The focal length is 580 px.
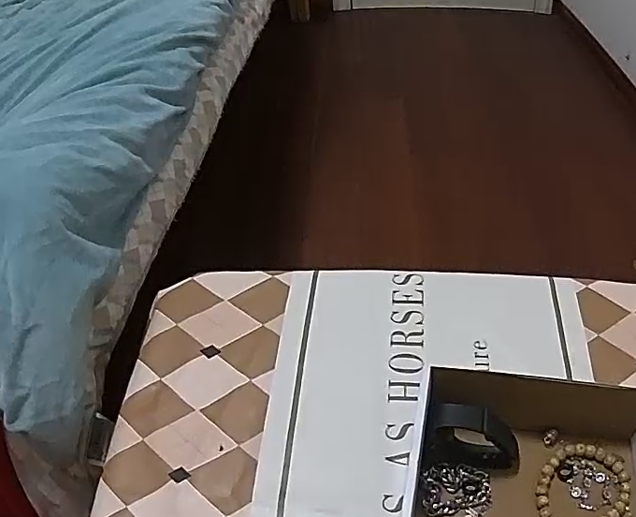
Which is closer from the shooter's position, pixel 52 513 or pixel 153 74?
pixel 52 513

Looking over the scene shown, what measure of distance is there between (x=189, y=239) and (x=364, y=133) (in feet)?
1.872

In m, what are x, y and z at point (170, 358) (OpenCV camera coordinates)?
(-0.132, 0.085, 0.496)

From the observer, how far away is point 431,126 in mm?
1564

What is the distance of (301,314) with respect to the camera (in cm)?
51.6

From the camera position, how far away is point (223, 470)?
16.15 inches

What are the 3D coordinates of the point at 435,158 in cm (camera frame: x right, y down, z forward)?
(29.4, -26.2, 144.6)

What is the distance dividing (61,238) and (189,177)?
317 millimetres

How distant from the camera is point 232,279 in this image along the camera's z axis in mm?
558

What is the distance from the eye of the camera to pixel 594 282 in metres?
0.511

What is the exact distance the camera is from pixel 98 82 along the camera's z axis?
0.681m

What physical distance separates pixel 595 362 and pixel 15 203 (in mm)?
527

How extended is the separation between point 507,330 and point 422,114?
1.241m

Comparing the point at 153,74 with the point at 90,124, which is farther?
the point at 153,74

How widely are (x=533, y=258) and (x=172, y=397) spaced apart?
919 mm

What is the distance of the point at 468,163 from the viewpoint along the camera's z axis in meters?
1.426

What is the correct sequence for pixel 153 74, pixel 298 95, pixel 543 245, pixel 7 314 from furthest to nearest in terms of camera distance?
pixel 298 95, pixel 543 245, pixel 153 74, pixel 7 314

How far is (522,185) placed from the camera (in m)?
1.344

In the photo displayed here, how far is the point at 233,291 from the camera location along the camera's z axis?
547mm

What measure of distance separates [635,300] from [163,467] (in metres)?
0.452

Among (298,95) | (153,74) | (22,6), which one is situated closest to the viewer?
(153,74)

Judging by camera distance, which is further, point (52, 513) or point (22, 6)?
point (22, 6)

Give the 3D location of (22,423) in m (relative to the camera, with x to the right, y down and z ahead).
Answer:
(-0.248, 0.124, 0.418)
